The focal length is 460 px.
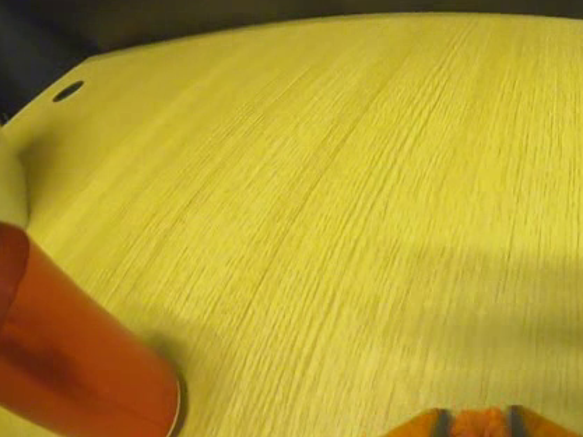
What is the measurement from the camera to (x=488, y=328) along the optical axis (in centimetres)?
17.4

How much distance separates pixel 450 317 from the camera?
0.603 feet

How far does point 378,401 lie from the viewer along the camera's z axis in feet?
0.554

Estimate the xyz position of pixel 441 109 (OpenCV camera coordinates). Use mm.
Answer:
(102, -90, 300)

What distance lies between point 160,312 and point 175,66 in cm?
39.7

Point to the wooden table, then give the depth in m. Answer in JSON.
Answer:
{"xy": [533, 198], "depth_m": 0.216}

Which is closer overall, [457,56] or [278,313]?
[278,313]

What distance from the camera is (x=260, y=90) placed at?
1.313 feet

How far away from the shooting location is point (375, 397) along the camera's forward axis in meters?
0.171

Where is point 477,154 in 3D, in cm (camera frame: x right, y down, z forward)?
(11.2, -4.6, 25.5)

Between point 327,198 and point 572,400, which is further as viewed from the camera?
point 327,198

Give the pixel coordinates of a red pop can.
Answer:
(44,351)

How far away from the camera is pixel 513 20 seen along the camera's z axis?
1.297ft

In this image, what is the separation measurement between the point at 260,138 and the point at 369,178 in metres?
0.108

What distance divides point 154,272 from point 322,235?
11.0cm

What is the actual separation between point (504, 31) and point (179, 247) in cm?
37.0

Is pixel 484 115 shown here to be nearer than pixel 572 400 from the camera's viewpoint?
No

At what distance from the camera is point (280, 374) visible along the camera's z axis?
194mm

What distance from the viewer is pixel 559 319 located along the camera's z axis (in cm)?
16.3
